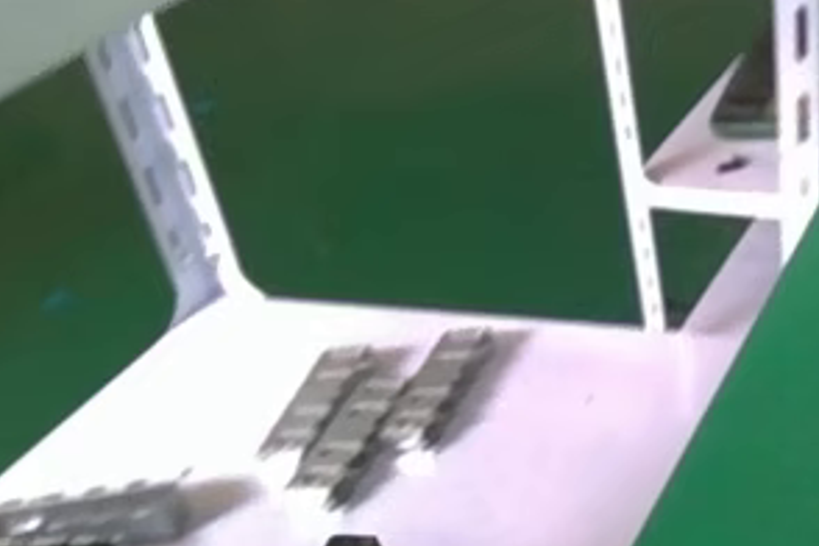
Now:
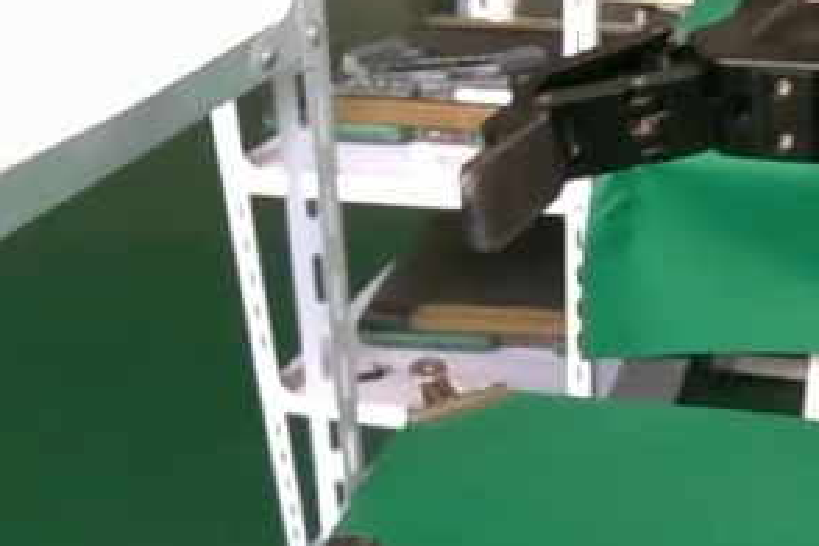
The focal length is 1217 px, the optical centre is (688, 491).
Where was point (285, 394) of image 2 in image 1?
[650, 186]
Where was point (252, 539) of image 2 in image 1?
hidden
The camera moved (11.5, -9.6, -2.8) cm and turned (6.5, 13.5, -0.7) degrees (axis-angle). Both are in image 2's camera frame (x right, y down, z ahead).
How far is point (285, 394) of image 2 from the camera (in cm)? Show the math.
Same point in image 1: (650, 186)
Lens distortion: small
Without the rotation = (650, 186) rotated by (-6.5, -13.5, 0.7) degrees = (362, 320)
Shift in x = 362 - 285 = 77 px
Pixels from centre = 362 - 688 = -326 px
Depth = (focal length * move right - pixels from centre * move ahead) / shift = (1217 * 11.5 - (-326) * (-2.8)) / 77 = (13995.5 - 912.8) / 77 = 13082.7 / 77 = 169.9 cm
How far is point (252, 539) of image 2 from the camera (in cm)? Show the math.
Same point in image 1: hidden, so can't triangulate
Estimated depth ~ 197.5 cm
